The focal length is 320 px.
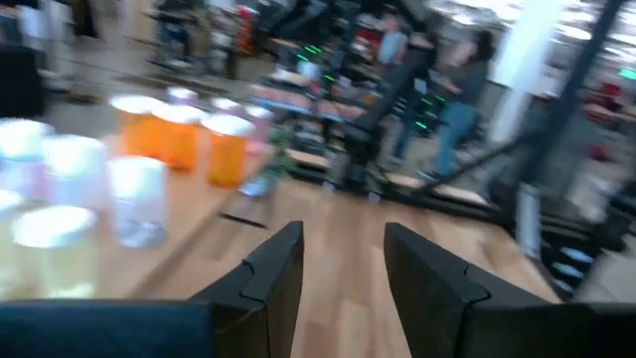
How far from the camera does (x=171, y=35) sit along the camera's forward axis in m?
5.246

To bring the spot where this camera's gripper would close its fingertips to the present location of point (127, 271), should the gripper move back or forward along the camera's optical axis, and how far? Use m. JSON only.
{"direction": "forward", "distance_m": 0.108}

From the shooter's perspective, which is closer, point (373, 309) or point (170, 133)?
point (170, 133)

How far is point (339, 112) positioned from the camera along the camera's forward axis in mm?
1731

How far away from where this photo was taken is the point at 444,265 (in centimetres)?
7.4

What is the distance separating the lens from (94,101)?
338.9 centimetres

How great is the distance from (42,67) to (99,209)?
3.582 m

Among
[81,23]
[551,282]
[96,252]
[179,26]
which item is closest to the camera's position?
[96,252]

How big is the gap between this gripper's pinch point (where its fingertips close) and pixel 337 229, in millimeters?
494

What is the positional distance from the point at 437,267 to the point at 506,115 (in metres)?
4.210

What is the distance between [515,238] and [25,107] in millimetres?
3649

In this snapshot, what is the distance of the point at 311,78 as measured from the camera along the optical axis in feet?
6.896

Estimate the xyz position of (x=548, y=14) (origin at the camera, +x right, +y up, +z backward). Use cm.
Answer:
(235.8, 173.1, -329.2)

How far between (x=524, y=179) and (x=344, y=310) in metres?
0.519

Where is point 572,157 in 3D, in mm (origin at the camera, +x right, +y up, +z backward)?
(1943, 186, -2447)

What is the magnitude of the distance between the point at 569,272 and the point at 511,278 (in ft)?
1.010

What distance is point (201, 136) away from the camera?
1.144ft

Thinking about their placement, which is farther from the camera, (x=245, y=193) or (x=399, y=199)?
(x=399, y=199)

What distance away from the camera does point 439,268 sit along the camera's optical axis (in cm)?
7.2

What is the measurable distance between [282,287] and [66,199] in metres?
0.253

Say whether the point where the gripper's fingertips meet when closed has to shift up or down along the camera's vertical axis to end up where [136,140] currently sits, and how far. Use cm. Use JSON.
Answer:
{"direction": "up", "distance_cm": 6.4}

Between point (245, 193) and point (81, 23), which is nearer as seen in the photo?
point (245, 193)

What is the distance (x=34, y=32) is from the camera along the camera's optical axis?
336.5cm

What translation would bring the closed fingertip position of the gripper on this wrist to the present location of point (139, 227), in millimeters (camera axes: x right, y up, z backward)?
(-137, -13, -116)

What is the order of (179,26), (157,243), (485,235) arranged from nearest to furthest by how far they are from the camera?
(157,243)
(485,235)
(179,26)

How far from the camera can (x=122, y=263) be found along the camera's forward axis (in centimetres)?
22.4

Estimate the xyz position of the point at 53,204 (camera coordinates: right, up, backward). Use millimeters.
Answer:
(-201, -17, -240)
